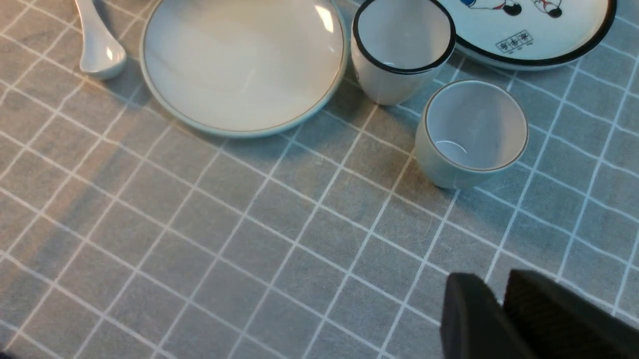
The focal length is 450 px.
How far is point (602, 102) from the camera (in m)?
0.414
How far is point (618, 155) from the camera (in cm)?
39.8
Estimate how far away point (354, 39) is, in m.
0.339
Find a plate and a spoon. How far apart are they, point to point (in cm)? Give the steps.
Plate: at (242, 58), depth ≈ 40.6 cm
Spoon: at (103, 59), depth ≈ 40.2 cm
Gap in the image plane ≈ 12.3 cm
Depth gap = 40.6 − 40.2 = 0.4 cm
Straight-line distance = √(gap in the image plane² + depth gap²) = √(12.3² + 0.4²) = 12.3 cm
